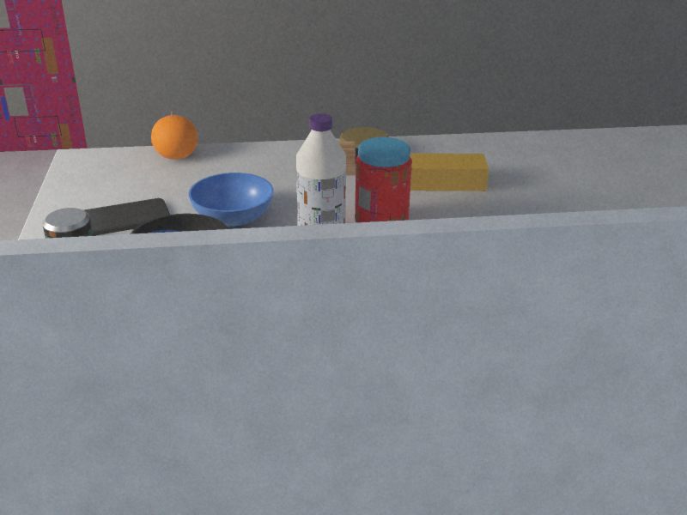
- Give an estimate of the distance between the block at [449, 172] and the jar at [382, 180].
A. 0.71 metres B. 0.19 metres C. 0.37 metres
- B
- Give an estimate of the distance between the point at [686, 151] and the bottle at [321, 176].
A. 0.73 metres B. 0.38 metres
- A
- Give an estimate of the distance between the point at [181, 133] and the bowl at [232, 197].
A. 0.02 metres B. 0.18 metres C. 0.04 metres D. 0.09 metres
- B
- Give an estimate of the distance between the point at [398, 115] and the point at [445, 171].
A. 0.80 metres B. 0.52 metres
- B
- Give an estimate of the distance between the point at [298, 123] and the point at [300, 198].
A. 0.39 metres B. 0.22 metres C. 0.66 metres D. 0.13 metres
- C
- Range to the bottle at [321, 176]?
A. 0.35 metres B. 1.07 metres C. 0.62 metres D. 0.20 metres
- B
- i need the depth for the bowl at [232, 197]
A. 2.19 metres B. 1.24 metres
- B
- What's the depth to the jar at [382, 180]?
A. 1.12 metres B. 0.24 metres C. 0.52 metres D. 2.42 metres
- A
